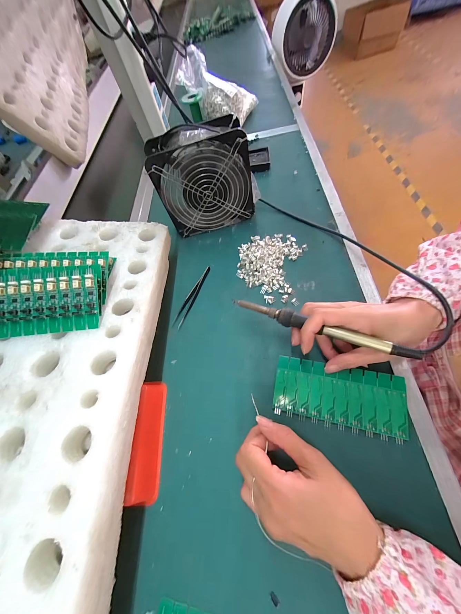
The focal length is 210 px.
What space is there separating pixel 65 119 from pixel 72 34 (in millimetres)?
311

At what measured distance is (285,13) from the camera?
882 millimetres

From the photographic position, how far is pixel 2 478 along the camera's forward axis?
174 millimetres

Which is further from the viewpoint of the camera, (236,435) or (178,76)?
(178,76)

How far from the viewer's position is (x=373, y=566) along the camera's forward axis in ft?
0.487

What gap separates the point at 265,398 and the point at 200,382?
0.088 meters

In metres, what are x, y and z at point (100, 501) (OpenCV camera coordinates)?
(-0.104, 0.155, 0.171)

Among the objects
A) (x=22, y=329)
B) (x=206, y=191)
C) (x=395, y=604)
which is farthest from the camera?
(x=206, y=191)

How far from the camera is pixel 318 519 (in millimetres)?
161

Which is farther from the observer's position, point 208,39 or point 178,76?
point 208,39

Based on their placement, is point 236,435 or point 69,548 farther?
point 236,435

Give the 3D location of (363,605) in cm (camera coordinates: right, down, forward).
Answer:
(9.2, 20.5, 14.7)

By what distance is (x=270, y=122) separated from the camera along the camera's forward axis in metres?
0.601

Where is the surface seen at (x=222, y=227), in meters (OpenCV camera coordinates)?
(-0.016, -0.153, 0.414)

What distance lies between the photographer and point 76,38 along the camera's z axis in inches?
24.43

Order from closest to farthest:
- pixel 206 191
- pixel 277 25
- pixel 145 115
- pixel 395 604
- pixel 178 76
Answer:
pixel 395 604
pixel 206 191
pixel 145 115
pixel 178 76
pixel 277 25

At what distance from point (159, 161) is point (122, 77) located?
0.289 meters

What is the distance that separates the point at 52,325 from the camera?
242 millimetres

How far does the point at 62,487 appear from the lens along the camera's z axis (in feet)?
0.551

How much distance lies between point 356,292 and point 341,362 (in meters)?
0.120

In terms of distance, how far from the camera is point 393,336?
0.220 meters

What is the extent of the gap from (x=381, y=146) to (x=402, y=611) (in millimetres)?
2321

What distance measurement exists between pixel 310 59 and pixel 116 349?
1.503m
